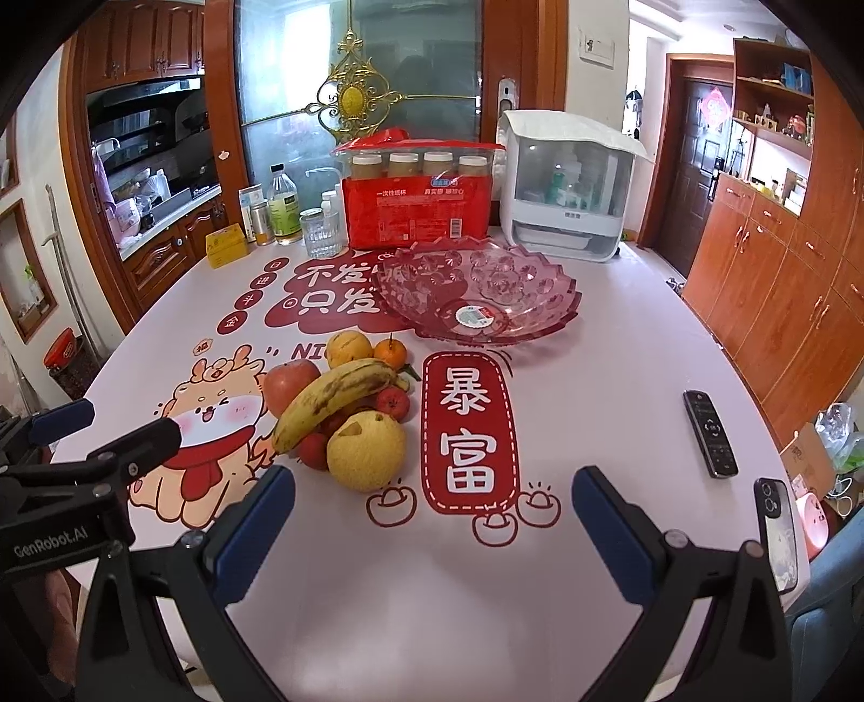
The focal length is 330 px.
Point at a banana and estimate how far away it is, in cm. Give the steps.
Pixel: (332, 403)
Edge pixels: (314, 379), (336, 412)
Size in pixels = sqrt((336 - 314)^2 + (412 - 379)^2) = 40 px
True size ≈ 3.6 cm
Depth = focal length * true size / size in pixels = 330 * 3.6 / 40 = 29.7 cm
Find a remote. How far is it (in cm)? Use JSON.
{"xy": [709, 440], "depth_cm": 28.5}
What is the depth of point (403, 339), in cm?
43.4
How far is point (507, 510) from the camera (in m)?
0.270
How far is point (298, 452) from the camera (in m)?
0.288
